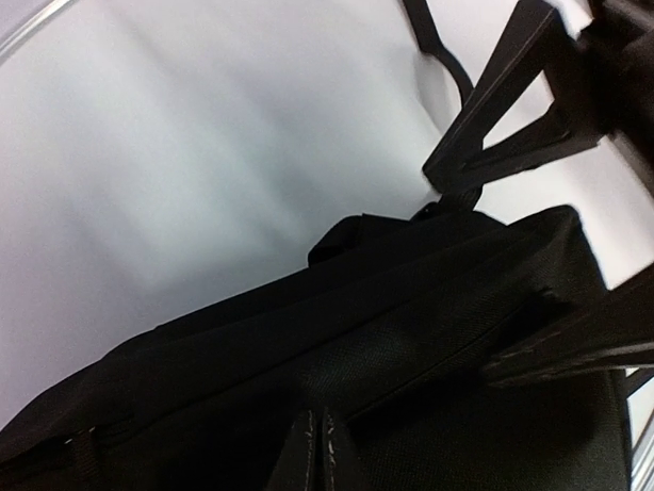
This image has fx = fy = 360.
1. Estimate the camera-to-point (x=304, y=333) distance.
112 millimetres.
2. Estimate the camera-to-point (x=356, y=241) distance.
215 millimetres.
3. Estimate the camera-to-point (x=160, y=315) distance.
195 millimetres.
